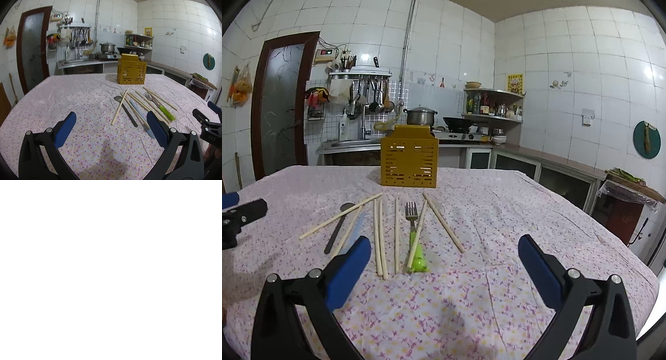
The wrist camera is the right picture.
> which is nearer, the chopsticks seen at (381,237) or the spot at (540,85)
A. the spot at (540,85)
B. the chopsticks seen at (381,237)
B.
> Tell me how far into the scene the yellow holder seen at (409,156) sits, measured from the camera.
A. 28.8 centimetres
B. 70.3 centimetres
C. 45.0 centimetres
C.
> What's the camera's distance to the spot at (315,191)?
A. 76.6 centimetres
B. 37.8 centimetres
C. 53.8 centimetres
B.
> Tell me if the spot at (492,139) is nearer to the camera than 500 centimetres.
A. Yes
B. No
A.
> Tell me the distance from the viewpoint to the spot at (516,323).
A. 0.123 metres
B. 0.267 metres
A.
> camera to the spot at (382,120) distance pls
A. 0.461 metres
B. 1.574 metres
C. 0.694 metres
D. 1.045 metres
B.
